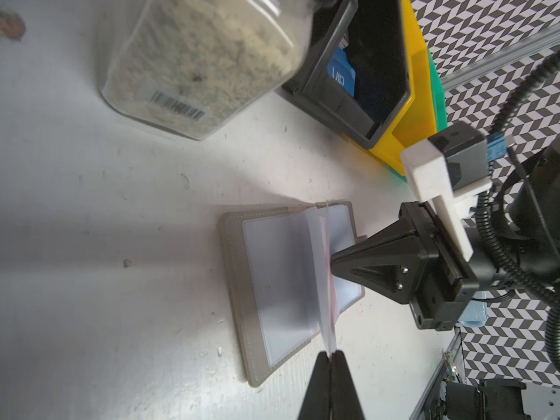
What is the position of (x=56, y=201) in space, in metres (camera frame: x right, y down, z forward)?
(-0.084, -0.002, 0.108)

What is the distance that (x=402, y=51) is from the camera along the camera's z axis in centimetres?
23.8

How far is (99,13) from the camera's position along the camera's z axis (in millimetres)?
131

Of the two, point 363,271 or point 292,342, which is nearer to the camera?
point 292,342

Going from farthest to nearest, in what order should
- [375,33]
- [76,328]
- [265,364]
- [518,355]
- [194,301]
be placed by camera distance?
[518,355], [375,33], [265,364], [194,301], [76,328]

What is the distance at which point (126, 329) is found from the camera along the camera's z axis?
0.114 meters

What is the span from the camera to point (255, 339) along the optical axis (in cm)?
15.3

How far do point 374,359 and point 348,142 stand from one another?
9.76 inches

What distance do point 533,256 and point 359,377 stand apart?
194 mm

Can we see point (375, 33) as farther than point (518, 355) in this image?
No

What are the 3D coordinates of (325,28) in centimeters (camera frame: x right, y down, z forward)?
(3.4, -11.9, 17.2)

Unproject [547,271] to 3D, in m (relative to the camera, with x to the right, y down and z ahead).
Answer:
(0.209, 0.043, 0.149)

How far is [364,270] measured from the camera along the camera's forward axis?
0.682 ft

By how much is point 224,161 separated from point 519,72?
90.6cm

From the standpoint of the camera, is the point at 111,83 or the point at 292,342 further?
the point at 292,342

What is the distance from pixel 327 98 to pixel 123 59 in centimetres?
13.7

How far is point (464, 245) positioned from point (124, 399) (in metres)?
0.217

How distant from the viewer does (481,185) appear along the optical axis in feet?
0.447

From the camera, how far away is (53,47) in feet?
0.385

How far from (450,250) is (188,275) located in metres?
0.188

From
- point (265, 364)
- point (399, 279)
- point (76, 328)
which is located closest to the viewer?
point (76, 328)

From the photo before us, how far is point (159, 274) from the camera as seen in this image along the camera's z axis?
0.126 metres

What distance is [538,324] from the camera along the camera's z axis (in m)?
0.506
